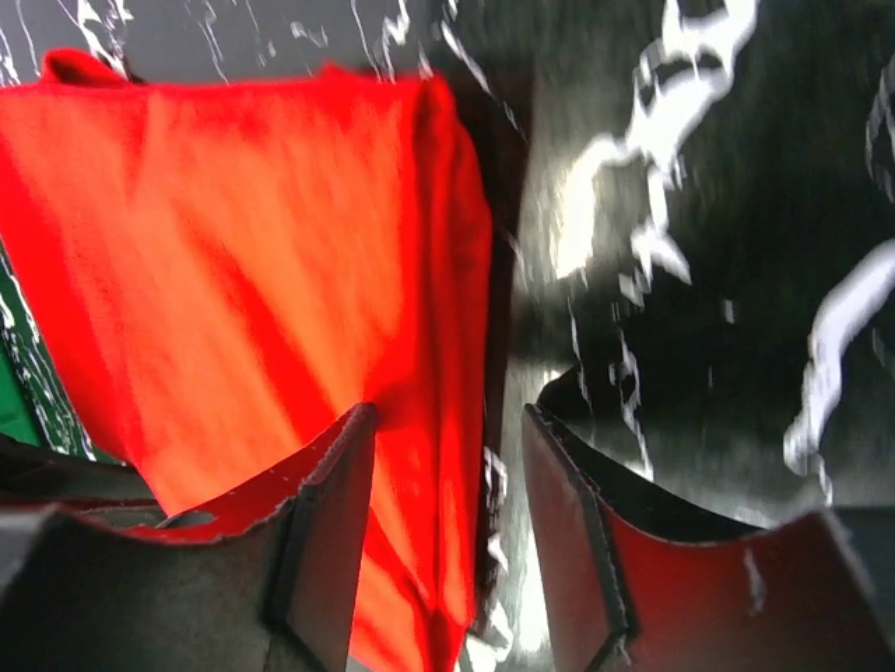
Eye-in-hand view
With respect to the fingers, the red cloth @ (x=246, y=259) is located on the left.
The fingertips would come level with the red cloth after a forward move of 0.04 m.
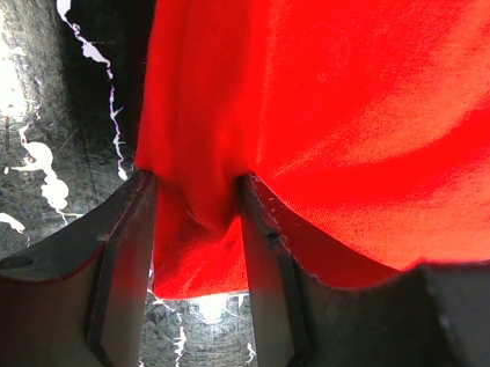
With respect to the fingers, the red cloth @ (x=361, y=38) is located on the right.
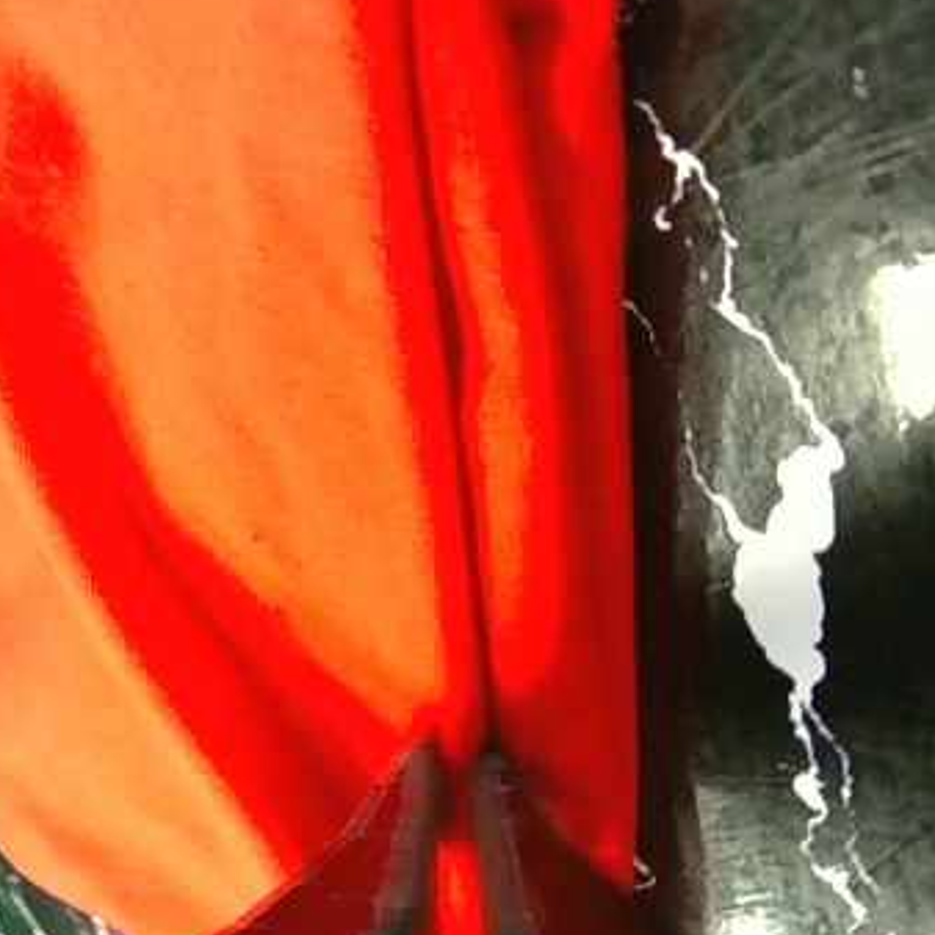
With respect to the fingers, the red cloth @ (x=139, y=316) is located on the left.
